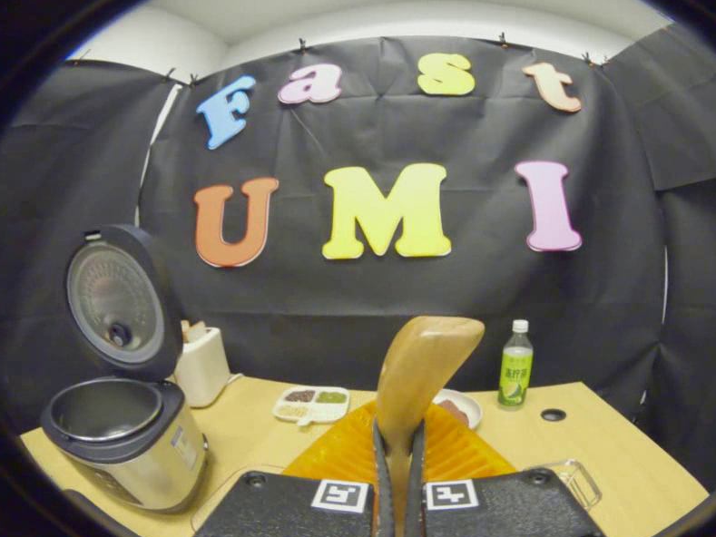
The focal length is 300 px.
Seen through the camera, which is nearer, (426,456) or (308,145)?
(426,456)

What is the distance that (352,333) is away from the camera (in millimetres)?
810

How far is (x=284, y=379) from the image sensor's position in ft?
2.746

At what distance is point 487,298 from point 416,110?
2.321 ft

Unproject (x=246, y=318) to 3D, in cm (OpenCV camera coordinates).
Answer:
(-35.1, 17.1, 85.6)

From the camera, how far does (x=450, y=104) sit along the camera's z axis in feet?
2.577

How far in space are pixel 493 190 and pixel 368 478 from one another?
849 millimetres

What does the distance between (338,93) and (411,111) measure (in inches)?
10.65

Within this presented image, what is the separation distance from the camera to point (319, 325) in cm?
82.5

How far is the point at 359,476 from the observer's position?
0.227 ft

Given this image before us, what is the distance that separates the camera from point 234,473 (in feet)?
1.059

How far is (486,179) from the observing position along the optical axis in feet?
2.489

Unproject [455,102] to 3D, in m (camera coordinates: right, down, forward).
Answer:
(0.298, -0.633, 0.781)

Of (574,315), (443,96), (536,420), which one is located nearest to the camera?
(536,420)

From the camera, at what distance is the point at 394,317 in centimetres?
79.1

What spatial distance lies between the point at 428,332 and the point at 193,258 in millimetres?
986

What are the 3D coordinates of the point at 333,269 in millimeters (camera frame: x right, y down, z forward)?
(-70, 4, 831)

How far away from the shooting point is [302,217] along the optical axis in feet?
2.798

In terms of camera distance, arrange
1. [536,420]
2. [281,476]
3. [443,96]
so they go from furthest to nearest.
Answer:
[443,96] → [536,420] → [281,476]

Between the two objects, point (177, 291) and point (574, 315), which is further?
point (177, 291)

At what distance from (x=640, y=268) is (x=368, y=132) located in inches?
39.38

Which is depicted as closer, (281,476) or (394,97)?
(281,476)

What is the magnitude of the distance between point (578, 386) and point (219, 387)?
0.901 metres
